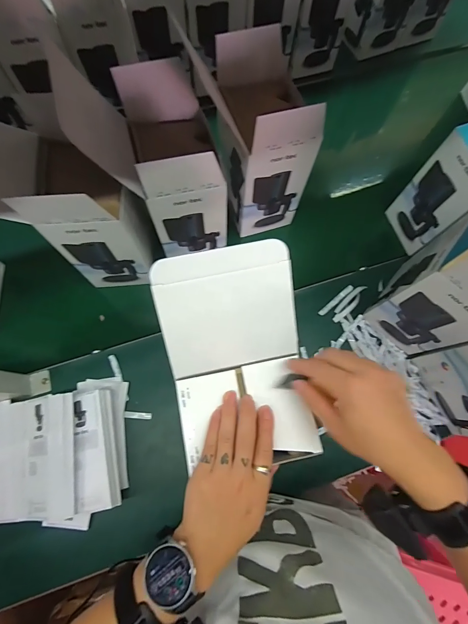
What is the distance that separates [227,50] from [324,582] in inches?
25.30

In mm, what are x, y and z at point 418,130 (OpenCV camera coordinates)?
(828, -813, 1449)

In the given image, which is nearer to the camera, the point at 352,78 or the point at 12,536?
the point at 12,536

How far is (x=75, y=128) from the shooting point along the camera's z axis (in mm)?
343

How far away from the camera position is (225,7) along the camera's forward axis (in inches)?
24.17

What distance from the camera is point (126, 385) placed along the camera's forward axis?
0.588 meters

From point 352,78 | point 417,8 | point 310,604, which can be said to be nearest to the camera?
point 310,604

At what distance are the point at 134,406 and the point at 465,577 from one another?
500 mm

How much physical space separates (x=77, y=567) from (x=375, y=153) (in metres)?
1.924

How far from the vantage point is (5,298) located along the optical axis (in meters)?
0.753

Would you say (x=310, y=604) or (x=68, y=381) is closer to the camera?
(x=310, y=604)

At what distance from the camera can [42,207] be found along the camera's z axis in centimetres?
39.1

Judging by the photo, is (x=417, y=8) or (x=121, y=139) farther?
(x=417, y=8)

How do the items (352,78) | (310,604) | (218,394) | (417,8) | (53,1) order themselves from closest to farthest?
(310,604) → (218,394) → (53,1) → (417,8) → (352,78)

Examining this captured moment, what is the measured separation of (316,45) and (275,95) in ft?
1.139

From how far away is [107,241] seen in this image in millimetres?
482

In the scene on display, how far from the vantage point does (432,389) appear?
0.585m

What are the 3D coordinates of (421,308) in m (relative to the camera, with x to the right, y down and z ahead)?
(0.285, -0.005, 0.486)

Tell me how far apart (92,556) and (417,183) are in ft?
2.993

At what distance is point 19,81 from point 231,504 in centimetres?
76.1

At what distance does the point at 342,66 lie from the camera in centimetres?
87.1

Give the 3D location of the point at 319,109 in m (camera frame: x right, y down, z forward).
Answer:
(0.110, -0.262, 0.418)

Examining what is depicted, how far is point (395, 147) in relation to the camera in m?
1.557
